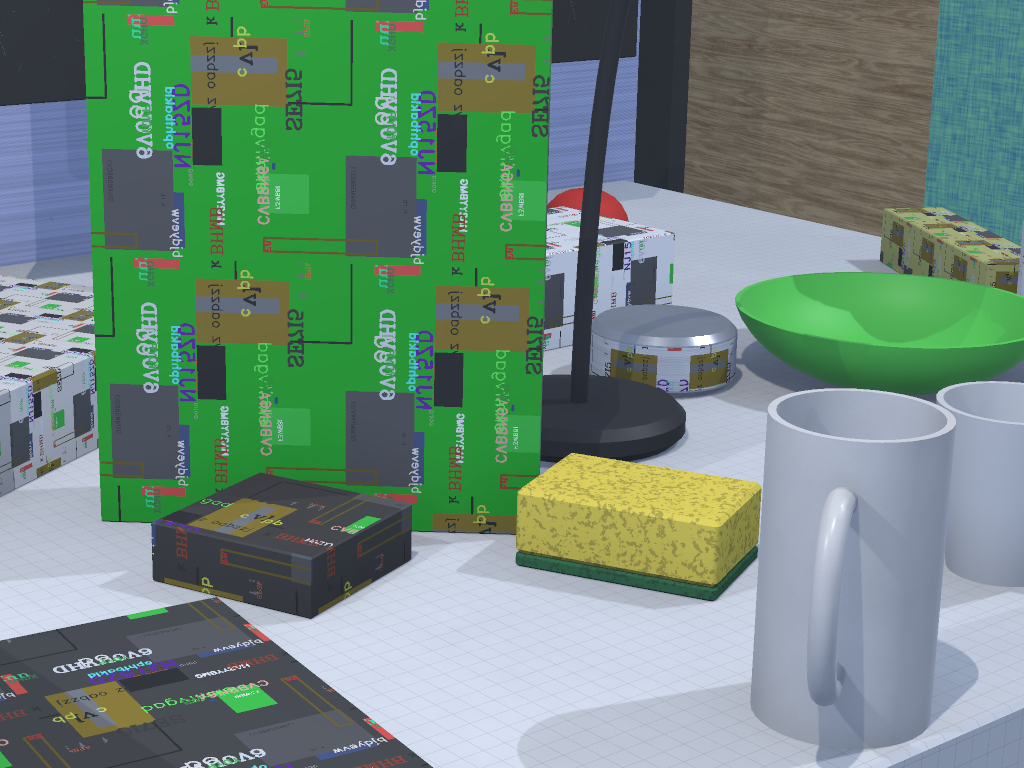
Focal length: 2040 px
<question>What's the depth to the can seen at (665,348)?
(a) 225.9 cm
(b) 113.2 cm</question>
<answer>b</answer>
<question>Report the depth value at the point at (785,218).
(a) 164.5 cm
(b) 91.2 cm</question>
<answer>a</answer>
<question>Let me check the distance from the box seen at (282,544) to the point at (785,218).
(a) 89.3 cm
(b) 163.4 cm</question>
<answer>a</answer>
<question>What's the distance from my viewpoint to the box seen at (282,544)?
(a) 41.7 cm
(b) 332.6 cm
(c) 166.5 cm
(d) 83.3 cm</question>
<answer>d</answer>
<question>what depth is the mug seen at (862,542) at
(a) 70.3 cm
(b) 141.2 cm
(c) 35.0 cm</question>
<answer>a</answer>
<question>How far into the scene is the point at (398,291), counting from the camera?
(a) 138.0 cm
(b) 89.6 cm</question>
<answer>b</answer>
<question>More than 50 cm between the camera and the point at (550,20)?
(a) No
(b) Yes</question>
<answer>b</answer>
